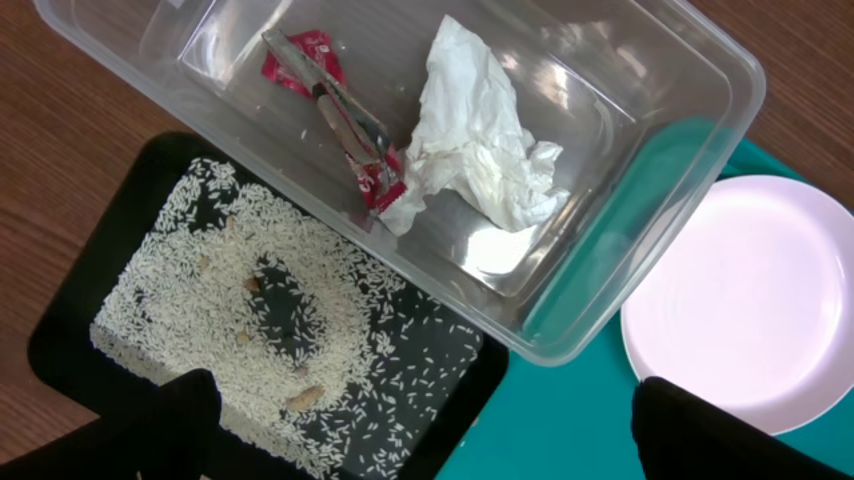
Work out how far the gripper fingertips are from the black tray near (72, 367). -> 32.2 cm
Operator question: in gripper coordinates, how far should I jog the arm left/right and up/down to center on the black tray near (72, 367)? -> 24.6 cm left / 13.7 cm down
